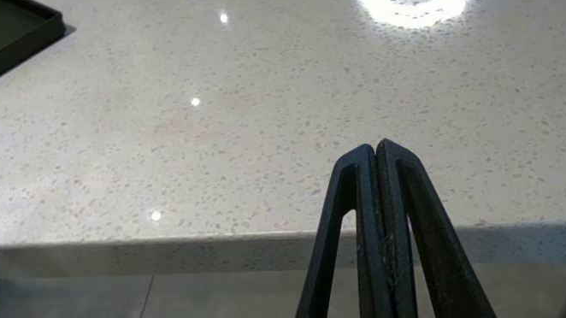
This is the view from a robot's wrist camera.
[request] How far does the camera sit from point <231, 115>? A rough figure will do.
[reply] 0.39 m
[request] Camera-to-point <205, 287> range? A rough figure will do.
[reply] 1.25 m
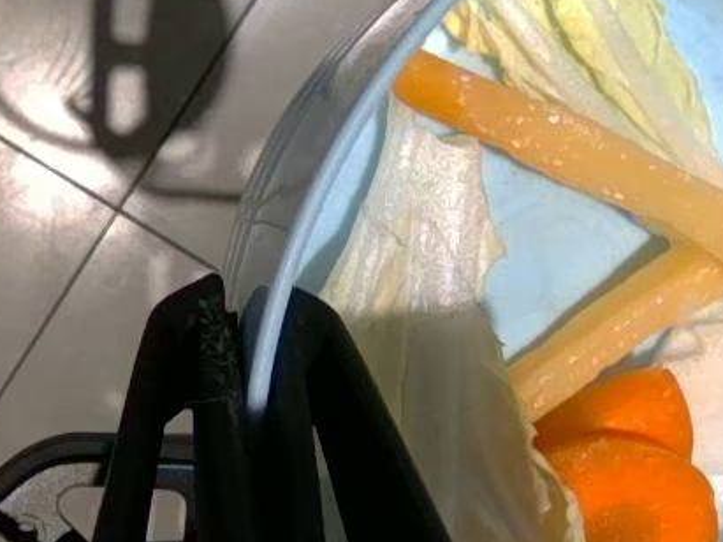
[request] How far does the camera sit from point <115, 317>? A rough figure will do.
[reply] 0.80 m
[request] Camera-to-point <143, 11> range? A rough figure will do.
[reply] 0.74 m
